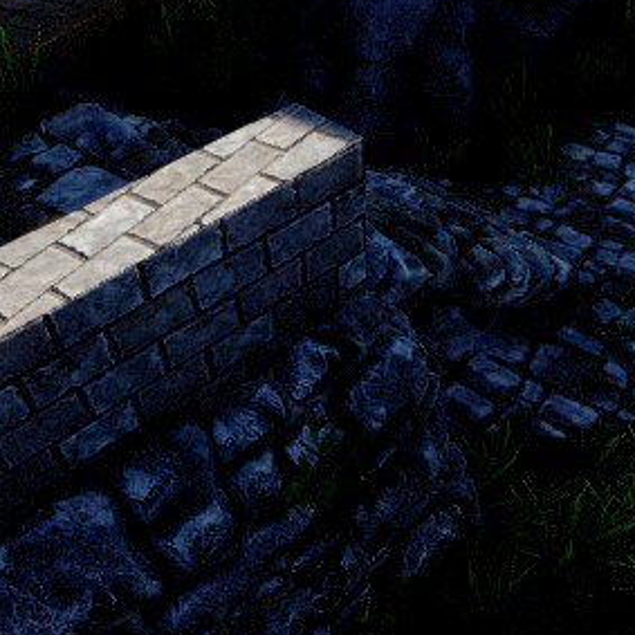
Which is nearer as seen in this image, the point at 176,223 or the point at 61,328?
the point at 61,328

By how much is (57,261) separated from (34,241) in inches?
6.5

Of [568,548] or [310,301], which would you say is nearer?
[310,301]

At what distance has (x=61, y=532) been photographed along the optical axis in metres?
2.62

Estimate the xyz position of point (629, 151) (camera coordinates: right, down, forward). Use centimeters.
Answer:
(307, -161, 736)

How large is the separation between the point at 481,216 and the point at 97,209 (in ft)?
13.6

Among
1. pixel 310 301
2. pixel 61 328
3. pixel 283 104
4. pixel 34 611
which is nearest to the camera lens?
pixel 61 328

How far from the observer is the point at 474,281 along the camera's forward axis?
4839 millimetres

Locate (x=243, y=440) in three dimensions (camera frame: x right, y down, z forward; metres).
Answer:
(-0.31, 0.52, 2.95)

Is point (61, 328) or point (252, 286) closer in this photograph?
point (61, 328)

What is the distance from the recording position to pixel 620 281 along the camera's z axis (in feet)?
19.8

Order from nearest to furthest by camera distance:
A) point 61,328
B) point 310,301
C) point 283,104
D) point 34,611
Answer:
1. point 61,328
2. point 34,611
3. point 310,301
4. point 283,104

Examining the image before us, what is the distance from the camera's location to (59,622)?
8.45 ft

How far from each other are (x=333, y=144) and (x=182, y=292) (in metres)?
0.84

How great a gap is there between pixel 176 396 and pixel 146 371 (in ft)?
0.77

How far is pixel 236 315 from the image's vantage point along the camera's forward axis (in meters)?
2.92

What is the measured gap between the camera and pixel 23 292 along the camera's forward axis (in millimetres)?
2350

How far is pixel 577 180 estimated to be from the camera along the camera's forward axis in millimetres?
7061

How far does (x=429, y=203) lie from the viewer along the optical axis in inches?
220

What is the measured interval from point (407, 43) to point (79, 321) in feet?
15.9

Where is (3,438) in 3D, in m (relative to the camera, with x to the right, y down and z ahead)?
(-1.09, 0.42, 2.42)

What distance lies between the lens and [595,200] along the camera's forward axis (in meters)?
6.82

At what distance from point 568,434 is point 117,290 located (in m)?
3.61
